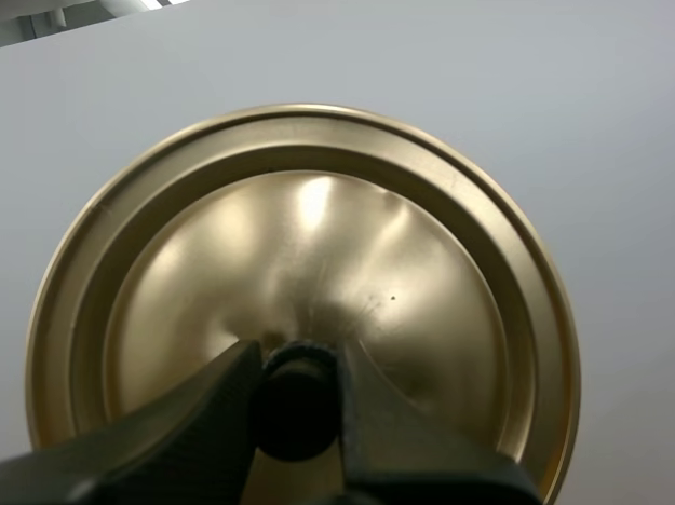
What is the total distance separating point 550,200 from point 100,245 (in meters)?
0.426

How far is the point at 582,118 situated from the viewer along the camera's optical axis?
43.4 cm

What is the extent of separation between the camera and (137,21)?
0.459m

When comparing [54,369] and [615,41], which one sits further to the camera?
[615,41]

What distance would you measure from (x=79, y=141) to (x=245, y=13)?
228mm

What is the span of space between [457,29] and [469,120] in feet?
0.318

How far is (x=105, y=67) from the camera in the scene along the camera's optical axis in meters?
0.457

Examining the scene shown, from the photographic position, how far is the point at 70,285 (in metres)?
0.145

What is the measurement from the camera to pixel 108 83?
0.456 meters

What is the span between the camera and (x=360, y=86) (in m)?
0.444

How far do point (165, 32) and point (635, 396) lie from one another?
2.119 feet

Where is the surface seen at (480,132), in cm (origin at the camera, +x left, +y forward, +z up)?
(-15.1, 44.1, 12.8)

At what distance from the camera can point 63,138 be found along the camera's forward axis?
45.8 centimetres

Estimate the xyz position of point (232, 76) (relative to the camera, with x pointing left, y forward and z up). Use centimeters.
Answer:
(11.2, 45.0, 19.0)

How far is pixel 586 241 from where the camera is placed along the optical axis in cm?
43.5

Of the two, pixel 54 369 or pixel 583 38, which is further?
pixel 583 38

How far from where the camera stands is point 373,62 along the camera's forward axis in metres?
0.443

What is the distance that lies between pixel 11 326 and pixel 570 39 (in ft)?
2.241

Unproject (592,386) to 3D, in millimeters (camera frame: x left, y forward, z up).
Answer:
(-276, 447, -146)

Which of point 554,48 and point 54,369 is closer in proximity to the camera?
point 54,369

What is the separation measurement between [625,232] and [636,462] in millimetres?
255
